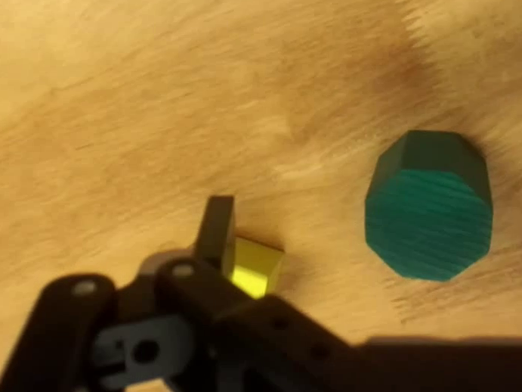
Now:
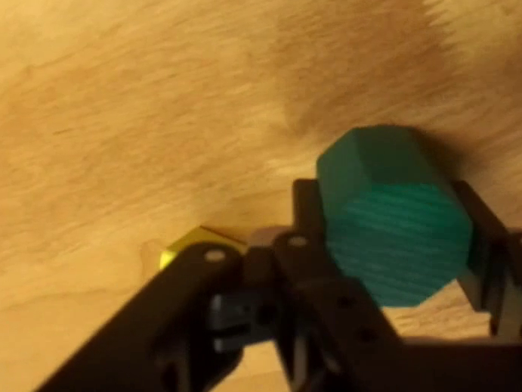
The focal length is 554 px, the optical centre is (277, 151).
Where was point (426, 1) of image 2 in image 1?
[409, 28]
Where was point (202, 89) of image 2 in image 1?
[214, 106]
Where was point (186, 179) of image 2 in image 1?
[200, 186]
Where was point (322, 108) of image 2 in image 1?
[321, 120]
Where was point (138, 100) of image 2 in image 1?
[155, 116]
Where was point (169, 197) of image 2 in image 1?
[184, 203]
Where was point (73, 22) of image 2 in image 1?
[95, 49]
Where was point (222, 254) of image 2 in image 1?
on the gripper
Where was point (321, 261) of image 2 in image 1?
on the gripper
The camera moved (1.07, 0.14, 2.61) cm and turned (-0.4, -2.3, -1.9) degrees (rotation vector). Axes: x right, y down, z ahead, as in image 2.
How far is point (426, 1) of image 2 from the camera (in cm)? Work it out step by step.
Match in image 1: (409, 28)
Lens distortion: small
With the camera's turn undone = (409, 28) rotated by (0.4, 2.3, 1.9) degrees = (437, 27)
Parallax in y = 27 - 1 = 26 px
Pixels from centre = 27 - 151 = -124 px
Depth = (focal length × move down - pixels from centre × move ahead) / parallax = (554 × 0.14 - (-124) × 2.61) / 26 = (77.56 - (-323.64)) / 26 = 401.2 / 26 = 15.4 cm
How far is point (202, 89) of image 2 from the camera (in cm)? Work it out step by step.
Match in image 1: (214, 106)
Lens distortion: small
With the camera's turn undone = (214, 106) rotated by (0.4, 2.3, 1.9) degrees = (238, 101)
Parallax in x = 238 - 202 = 36 px
Pixels from centre = 238 - 277 = -39 px
Depth = (focal length × move right - pixels from centre × move ahead) / parallax = (554 × 1.07 - (-39) × 2.61) / 36 = (592.78 - (-101.79)) / 36 = 694.57 / 36 = 19.3 cm
